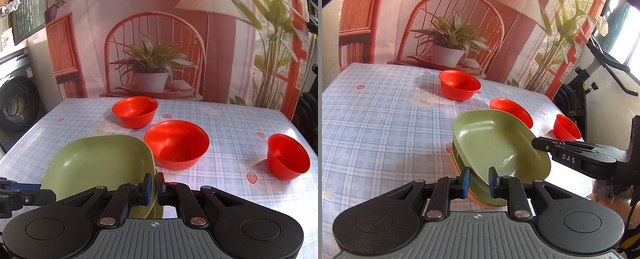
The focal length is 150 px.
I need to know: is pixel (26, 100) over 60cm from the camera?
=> Yes
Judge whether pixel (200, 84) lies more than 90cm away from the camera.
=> No
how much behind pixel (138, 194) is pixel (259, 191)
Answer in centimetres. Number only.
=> 13.5
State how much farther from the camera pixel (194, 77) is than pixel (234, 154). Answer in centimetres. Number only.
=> 29.9
